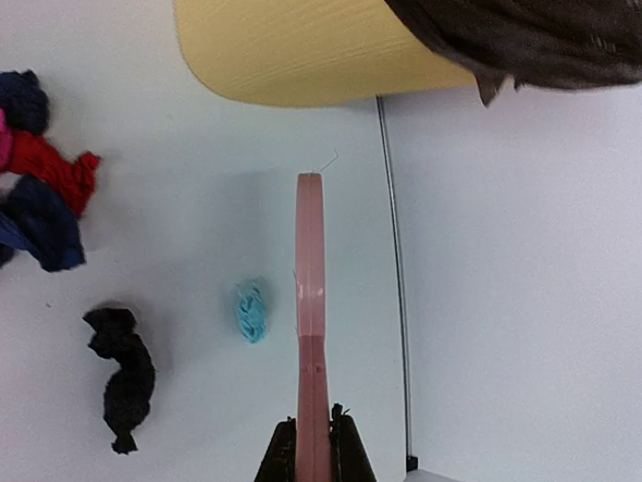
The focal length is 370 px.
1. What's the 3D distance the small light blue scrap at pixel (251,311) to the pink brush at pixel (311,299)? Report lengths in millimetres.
171 millimeters
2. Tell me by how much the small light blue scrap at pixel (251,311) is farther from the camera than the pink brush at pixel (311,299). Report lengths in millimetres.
159 millimeters
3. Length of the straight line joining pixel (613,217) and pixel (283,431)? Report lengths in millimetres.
446 millimeters
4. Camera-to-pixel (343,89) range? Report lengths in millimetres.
274 millimeters
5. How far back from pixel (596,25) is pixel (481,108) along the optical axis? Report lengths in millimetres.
309 millimeters
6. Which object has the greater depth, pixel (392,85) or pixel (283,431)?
pixel (392,85)
